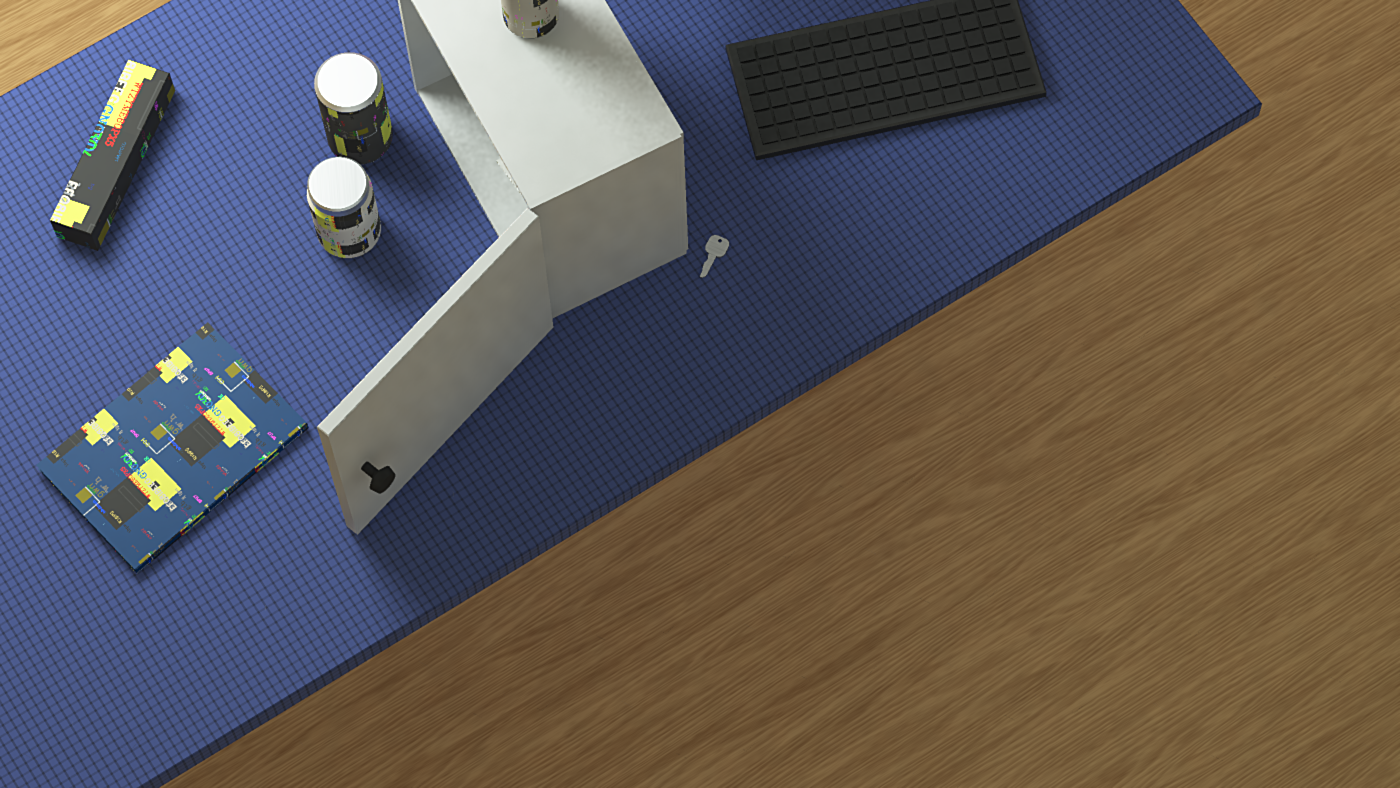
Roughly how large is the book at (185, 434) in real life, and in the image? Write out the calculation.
True size ~ 21.8 cm
Edges: (86, 519), (257, 373)
Size in pixels = sqrt((257 - 86)**2 + (519 - 373)**2) = 225 px
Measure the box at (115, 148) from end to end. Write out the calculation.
True size ~ 19.9 cm
Edges: (71, 241), (155, 68)
Size in pixels = sqrt((155 - 71)**2 + (241 - 68)**2) = 192 px
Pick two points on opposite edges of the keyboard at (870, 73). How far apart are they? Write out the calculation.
True size ~ 30.0 cm
Edges: (740, 102), (1029, 39)
Size in pixels = sqrt((1029 - 740)**2 + (102 - 39)**2) = 296 px
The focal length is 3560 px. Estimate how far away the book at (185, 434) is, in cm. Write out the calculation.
Depth = focal length * true size / size in pixels = 3560 * 21.8 / 225 = 344.9 cm
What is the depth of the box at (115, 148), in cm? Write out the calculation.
Depth = focal length * true size / size in pixels = 3560 * 19.9 / 192 = 369.0 cm
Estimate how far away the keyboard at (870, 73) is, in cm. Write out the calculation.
Depth = focal length * true size / size in pixels = 3560 * 30.0 / 296 = 360.8 cm
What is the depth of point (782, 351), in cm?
348.8
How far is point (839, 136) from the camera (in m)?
3.56
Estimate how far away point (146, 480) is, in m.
3.43
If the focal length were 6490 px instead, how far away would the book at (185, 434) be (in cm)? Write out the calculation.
Depth = focal length * true size / size in pixels = 6490 * 21.8 / 225 = 628.8 cm
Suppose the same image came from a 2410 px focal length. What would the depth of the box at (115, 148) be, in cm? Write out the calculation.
Depth = focal length * true size / size in pixels = 2410 * 19.9 / 192 = 249.8 cm
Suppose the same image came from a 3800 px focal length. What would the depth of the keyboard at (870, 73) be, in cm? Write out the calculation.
Depth = focal length * true size / size in pixels = 3800 * 30.0 / 296 = 385.1 cm
